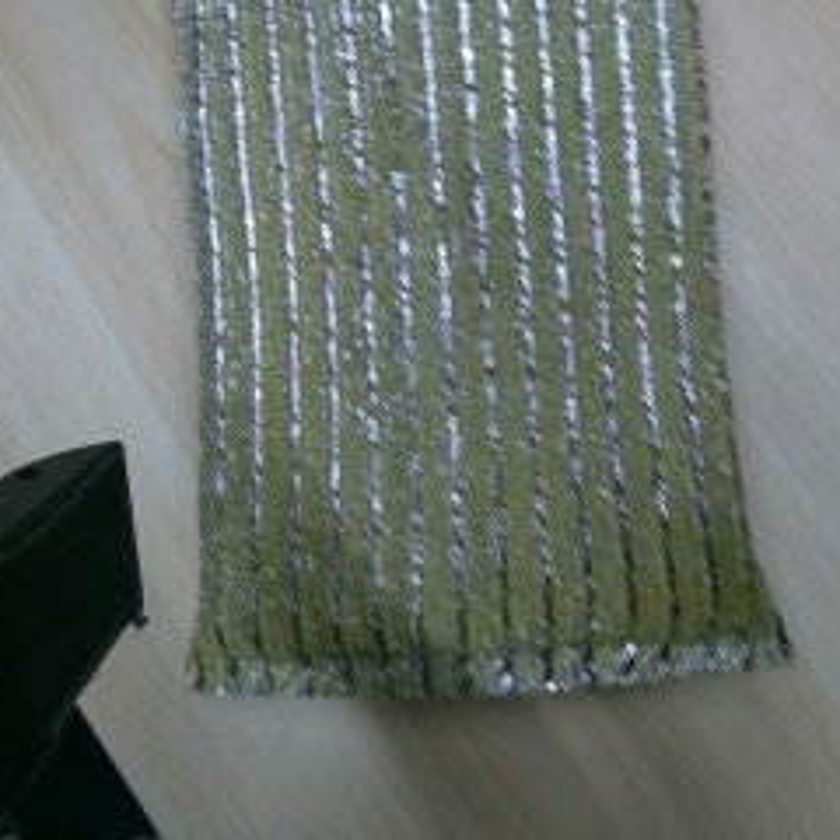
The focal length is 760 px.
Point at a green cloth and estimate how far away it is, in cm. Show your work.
Position in the image: (477, 530)
Edge pixels: (205, 351), (719, 340)
Size in the image = √((719 − 205)² + (351 − 340)²) = 514 px
True size ≈ 9.2 cm
Depth = focal length × true size / size in the image = 760 × 9.2 / 514 = 13.6 cm
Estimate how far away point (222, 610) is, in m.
0.132
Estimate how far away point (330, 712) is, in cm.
13.2
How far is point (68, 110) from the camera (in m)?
0.143
